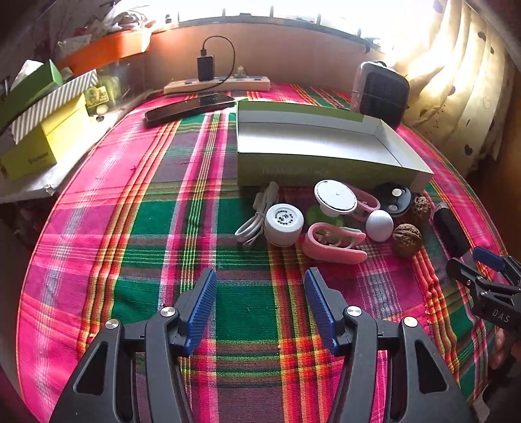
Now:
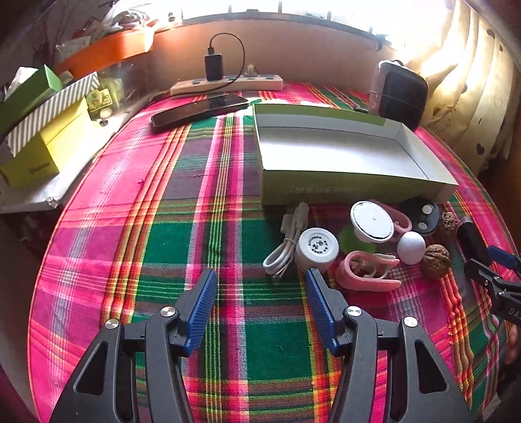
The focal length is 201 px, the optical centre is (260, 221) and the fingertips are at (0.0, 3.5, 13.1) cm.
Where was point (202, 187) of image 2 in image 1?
[187, 172]
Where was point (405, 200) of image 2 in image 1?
[377, 186]
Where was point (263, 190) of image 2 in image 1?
[239, 172]
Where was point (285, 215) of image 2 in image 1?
[257, 193]
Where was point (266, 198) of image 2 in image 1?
[241, 179]
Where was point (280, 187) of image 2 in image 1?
[253, 169]
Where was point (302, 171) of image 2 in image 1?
[273, 154]
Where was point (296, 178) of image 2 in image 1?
[269, 160]
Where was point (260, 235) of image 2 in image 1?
[235, 210]
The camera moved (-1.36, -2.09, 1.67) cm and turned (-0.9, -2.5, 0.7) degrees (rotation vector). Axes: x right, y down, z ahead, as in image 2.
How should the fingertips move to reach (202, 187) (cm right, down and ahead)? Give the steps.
In image 1: (187, 172)
Lens distortion: too large to triangulate
Estimated depth ≈ 17.6 cm
Right of the camera ≈ -5.3 cm
Down from the camera ≈ -3.0 cm
From the fingertips = (right, down, depth) - fingertips = (-5.3, -3.0, 17.6) - (0.0, 3.5, 13.1) = (-5.3, -6.5, 4.5) cm
Between the fingers? no
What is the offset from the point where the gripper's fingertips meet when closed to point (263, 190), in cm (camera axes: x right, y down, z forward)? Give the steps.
In image 1: (239, 172)
Lens distortion: too large to triangulate
Estimated depth ≈ 15.4 cm
Right of the camera = (x - centre x) × depth / focal length = (263 - 260) × 15.4 / 201 = 0.2 cm
Down from the camera = (y - centre y) × depth / focal length = (190 - 221) × 15.4 / 201 = -2.4 cm
From the fingertips = (right, down, depth) - fingertips = (0.2, -2.4, 15.4) - (0.0, 3.5, 13.1) = (0.2, -5.9, 2.3) cm
Between the fingers? no
